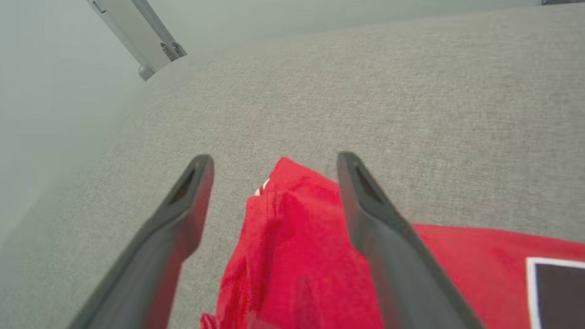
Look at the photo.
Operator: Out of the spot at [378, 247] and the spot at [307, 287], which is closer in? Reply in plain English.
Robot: The spot at [378, 247], I think.
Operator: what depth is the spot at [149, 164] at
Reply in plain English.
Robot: Close to 0.346 metres.
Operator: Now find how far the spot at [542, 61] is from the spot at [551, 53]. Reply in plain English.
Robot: Roughly 0.012 metres in a straight line.
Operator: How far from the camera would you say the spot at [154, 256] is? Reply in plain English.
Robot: 0.069 metres or so.
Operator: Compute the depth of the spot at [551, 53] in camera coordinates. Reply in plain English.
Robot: It's 0.234 metres away.
